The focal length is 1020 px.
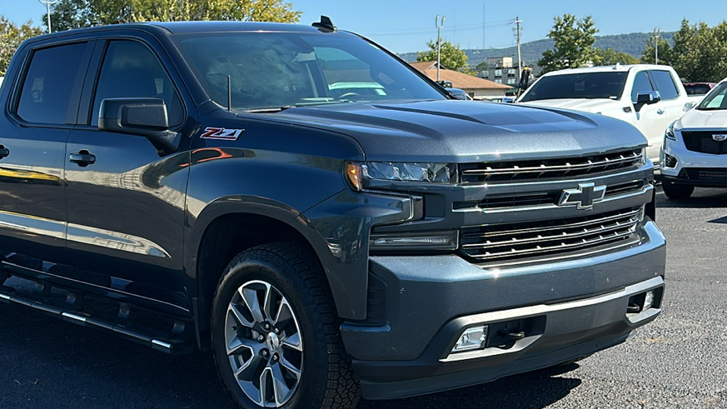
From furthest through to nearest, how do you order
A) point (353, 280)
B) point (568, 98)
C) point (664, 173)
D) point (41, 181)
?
1. point (568, 98)
2. point (664, 173)
3. point (41, 181)
4. point (353, 280)

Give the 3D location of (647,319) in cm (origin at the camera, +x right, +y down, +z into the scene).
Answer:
(128, 52, 476)

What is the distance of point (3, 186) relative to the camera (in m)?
6.11

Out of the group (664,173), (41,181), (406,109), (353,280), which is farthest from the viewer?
(664,173)

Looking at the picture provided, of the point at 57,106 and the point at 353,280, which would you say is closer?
the point at 353,280

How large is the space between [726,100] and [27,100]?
11504 mm

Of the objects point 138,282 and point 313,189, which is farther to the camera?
point 138,282

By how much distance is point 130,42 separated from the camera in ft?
18.1

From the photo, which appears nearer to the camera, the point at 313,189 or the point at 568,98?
the point at 313,189

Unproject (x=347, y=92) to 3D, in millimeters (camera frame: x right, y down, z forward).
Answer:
(-87, -594, 5453)

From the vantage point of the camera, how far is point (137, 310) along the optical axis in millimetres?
5265

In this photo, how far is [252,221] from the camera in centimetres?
456

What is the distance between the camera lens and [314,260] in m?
4.25

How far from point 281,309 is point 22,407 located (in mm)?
1575

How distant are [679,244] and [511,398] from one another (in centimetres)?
558

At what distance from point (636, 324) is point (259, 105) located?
202 cm

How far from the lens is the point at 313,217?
4108mm

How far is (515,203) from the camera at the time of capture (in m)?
4.20

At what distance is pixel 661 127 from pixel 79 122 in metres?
13.4

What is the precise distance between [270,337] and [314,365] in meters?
0.32

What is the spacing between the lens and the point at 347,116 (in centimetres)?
461

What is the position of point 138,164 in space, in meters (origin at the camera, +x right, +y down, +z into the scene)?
(-1.13, -0.20, 5.04)

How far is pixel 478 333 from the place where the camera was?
4063 mm
